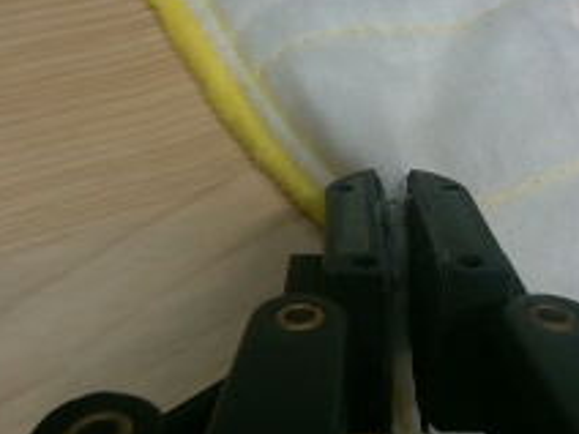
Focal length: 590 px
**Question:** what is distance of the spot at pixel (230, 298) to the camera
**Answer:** Somewhere near 10.8cm.

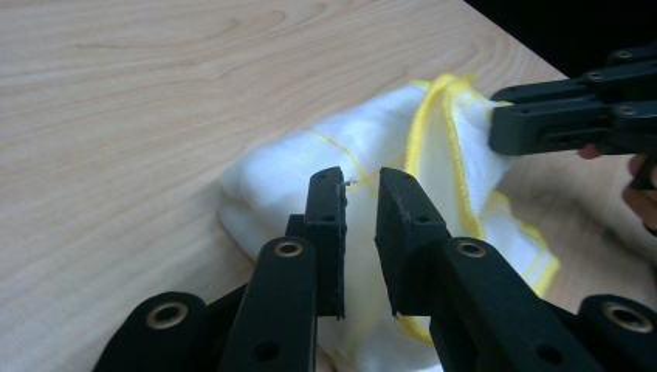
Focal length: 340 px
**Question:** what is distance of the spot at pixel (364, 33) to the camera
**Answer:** Somewhere near 28.0cm.

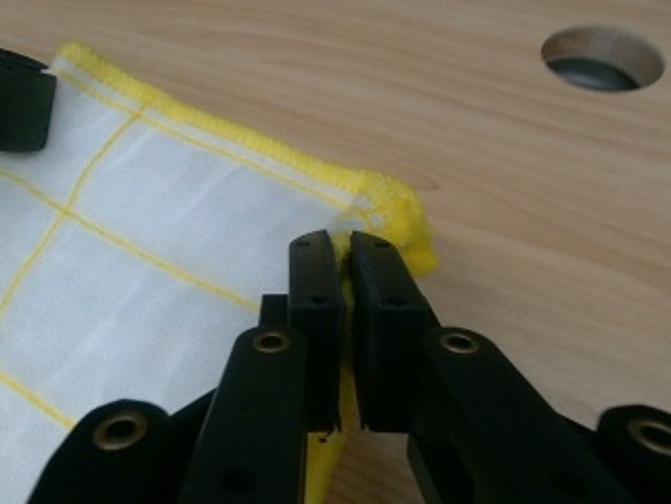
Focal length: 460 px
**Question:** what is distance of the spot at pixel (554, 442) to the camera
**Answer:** Somewhere near 5.4cm.

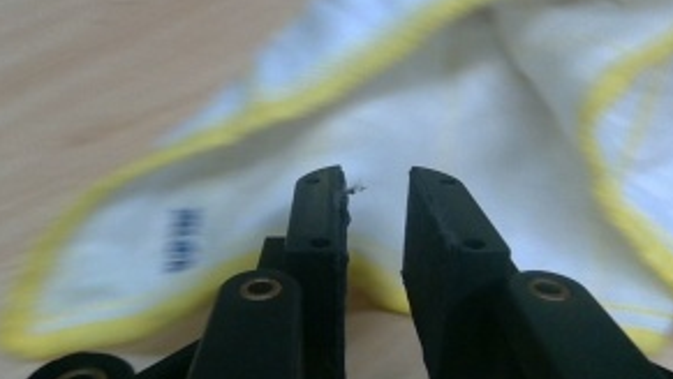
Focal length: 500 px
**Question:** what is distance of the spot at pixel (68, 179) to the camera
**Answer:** Somewhere near 16.3cm.

